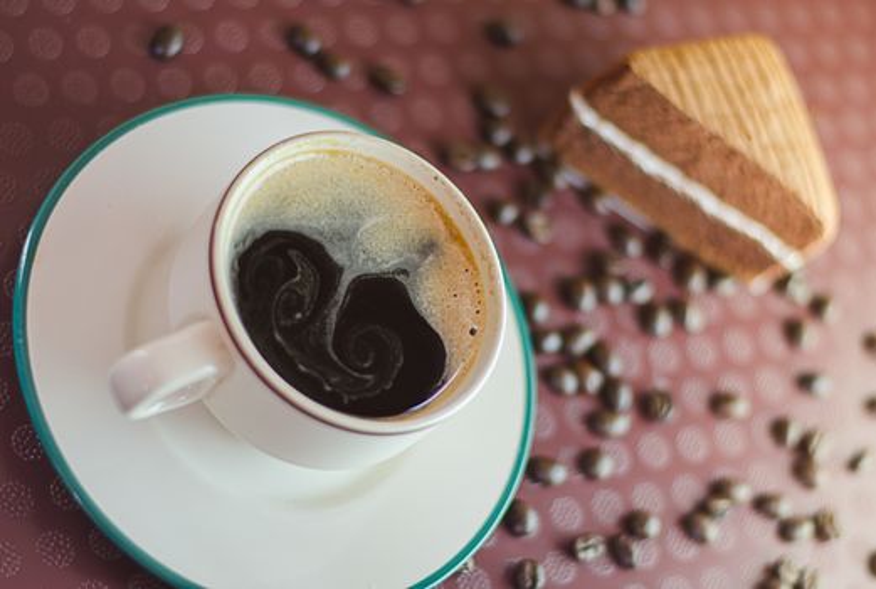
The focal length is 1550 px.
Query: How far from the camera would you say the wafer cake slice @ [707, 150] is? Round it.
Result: 47 cm.
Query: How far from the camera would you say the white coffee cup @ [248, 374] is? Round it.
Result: 33 cm.
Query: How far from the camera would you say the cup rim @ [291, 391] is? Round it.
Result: 33 cm.
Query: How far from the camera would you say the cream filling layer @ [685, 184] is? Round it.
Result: 49 cm.
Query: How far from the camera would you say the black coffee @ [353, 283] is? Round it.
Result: 36 cm.
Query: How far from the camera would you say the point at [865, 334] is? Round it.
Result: 51 cm.
